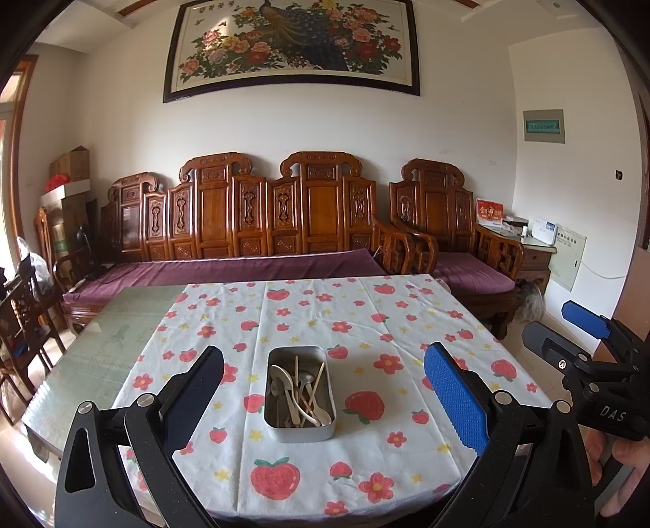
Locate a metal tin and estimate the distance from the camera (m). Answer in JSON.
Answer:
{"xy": [299, 393], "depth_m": 0.450}

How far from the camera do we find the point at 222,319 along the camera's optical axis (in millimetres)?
704

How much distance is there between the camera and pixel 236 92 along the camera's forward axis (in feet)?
4.06

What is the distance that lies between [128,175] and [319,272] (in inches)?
64.03

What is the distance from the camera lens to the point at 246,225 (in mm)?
1500

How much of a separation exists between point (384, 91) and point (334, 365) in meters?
1.70

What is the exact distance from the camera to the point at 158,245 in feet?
4.75

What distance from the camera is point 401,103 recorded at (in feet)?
4.47

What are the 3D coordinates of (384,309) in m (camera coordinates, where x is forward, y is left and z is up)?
(0.768, -0.190, -0.105)

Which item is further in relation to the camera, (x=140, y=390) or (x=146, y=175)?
(x=146, y=175)

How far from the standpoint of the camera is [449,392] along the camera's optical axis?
86 mm

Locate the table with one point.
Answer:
[101,337]

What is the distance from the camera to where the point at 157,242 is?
4.738 feet

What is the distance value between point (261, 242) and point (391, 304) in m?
1.00

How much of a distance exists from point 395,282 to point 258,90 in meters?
1.45

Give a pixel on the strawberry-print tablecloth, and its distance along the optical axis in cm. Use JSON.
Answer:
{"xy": [365, 317], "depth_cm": 73.1}

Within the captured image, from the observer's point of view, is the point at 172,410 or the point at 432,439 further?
the point at 432,439

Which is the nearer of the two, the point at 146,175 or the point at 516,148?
the point at 146,175

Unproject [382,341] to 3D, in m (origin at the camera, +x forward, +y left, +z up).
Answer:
(0.626, -0.150, -0.171)

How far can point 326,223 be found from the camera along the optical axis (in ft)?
5.08
